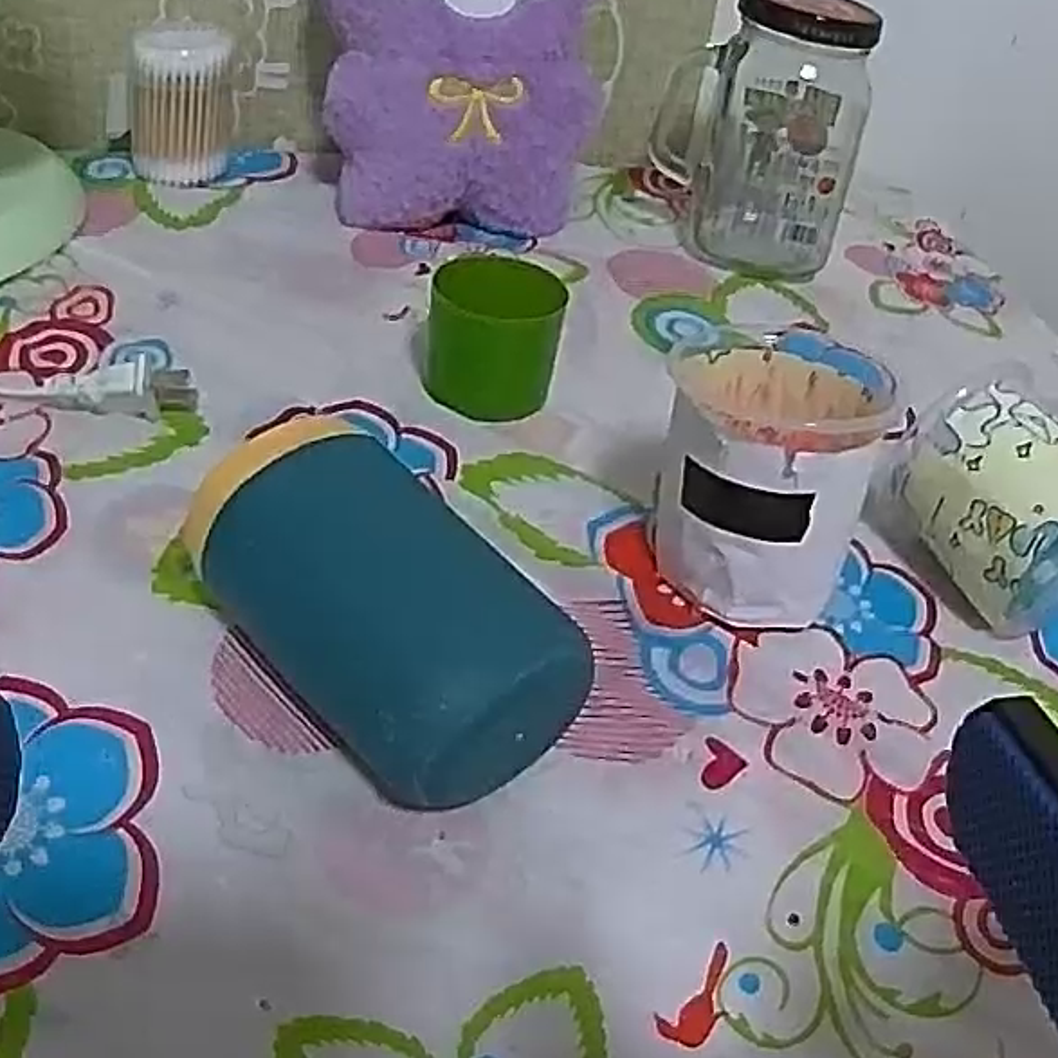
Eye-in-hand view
Q: The yellow lid or the small green cup: which one is nearer the camera?
a. the small green cup
b. the yellow lid
A: b.
Q: What's the small green cup's width?
a. 4.8 cm
b. 9.4 cm
A: a.
